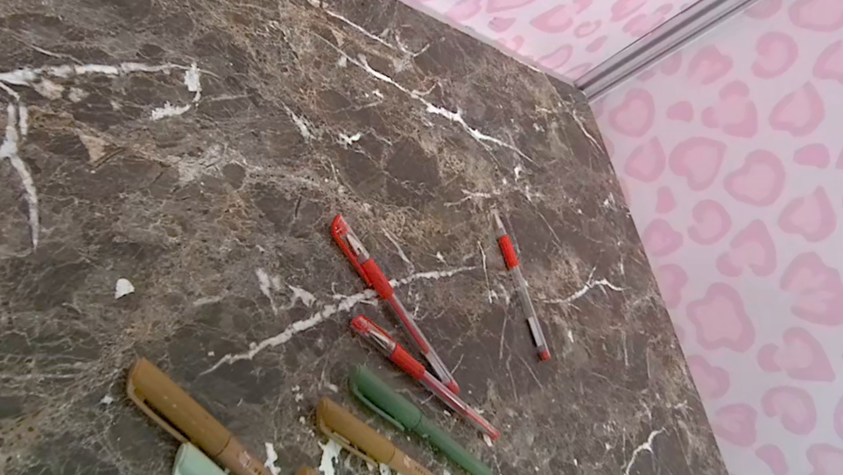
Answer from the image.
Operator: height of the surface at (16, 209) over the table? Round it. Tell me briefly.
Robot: Its height is 0 cm.
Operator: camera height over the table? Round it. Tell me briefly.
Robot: The camera is at 29 cm.
